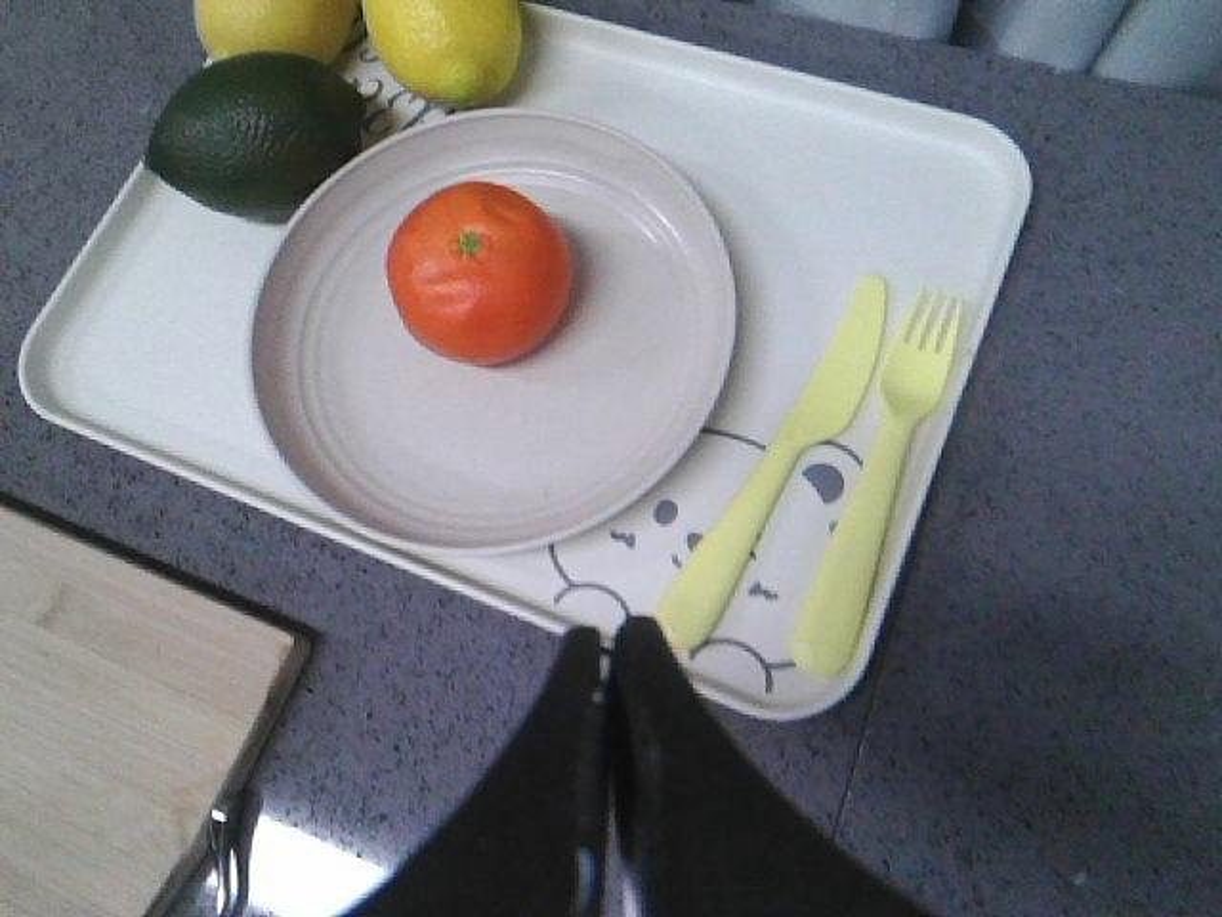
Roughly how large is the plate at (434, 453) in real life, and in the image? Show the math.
Physical span: about 19.7 cm
Edge pixels: (252, 330), (734, 330)
Apparent span = 734 - 252 = 482 px
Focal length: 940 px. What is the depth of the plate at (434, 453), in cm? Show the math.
Distance = focal length * physical span / apparent span = 940 * 19.7 / 482 = 38.4 cm
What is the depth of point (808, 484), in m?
0.364
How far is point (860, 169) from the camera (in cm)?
40.7
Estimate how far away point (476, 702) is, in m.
0.355
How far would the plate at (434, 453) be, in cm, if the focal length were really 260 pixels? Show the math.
Distance = focal length * physical span / apparent span = 260 * 19.7 / 482 = 10.6 cm
